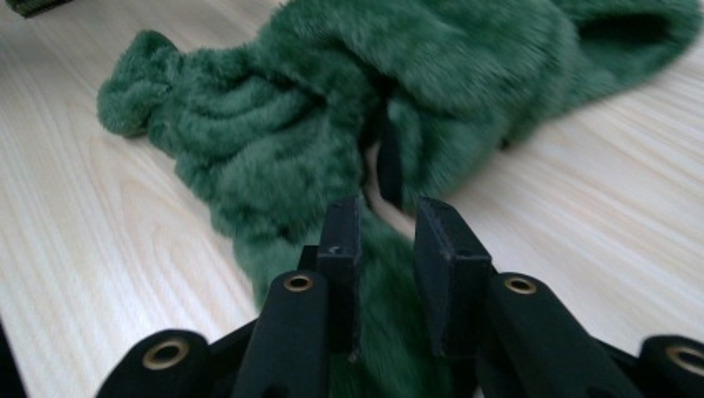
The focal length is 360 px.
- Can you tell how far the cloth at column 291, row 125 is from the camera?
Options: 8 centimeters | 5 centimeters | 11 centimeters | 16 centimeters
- 16 centimeters
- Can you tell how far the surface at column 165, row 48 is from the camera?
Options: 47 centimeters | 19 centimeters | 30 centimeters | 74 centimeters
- 19 centimeters
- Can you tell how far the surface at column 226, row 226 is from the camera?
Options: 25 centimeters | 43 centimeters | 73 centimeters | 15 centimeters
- 15 centimeters
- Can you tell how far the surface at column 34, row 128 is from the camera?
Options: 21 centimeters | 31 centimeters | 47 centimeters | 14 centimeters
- 21 centimeters
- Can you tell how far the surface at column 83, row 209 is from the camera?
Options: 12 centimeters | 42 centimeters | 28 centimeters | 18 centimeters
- 18 centimeters
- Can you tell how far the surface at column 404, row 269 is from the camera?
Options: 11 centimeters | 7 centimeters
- 11 centimeters
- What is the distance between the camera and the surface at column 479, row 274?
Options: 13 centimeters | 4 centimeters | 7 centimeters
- 7 centimeters
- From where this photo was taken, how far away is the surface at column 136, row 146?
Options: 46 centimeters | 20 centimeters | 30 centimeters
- 20 centimeters
